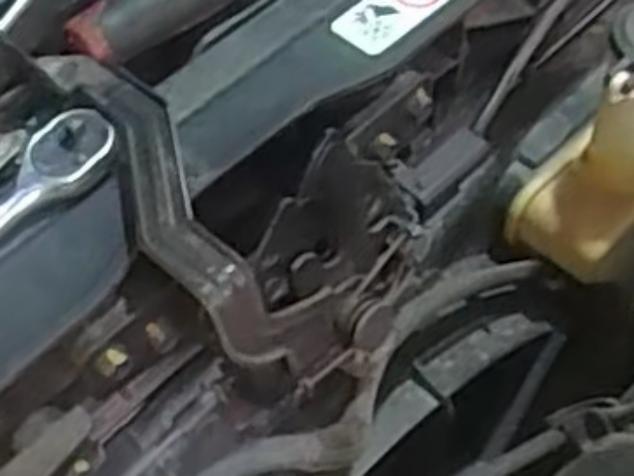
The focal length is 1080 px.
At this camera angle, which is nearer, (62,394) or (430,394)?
(62,394)

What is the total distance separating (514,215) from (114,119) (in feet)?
0.748

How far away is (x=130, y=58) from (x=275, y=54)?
58 millimetres

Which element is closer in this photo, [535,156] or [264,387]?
[264,387]

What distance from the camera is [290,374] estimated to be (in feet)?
1.301

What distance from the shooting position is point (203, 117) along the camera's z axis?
40.8 cm

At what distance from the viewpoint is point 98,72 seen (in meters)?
0.410

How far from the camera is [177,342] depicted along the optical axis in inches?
15.31

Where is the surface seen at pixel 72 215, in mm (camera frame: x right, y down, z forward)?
(-89, -8, 387)

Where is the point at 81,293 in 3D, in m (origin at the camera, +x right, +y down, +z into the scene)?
(-0.079, 0.019, 0.362)

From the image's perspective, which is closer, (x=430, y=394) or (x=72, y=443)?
(x=72, y=443)

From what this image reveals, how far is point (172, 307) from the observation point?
38.1cm

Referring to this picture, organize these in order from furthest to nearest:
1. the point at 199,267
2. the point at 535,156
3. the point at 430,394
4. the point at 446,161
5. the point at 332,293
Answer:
the point at 535,156 → the point at 430,394 → the point at 446,161 → the point at 332,293 → the point at 199,267

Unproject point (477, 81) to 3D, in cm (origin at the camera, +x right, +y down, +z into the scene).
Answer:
(7.6, -7.5, 51.3)

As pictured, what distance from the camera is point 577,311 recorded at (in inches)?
23.72

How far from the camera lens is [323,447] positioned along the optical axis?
0.365m

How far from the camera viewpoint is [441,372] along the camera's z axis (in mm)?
491

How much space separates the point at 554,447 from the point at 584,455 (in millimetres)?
11

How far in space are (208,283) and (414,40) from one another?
142 mm

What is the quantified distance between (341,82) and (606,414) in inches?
6.44

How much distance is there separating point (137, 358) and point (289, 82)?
0.118 metres

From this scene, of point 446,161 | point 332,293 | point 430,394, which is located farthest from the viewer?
point 430,394

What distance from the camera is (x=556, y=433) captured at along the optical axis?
0.440m
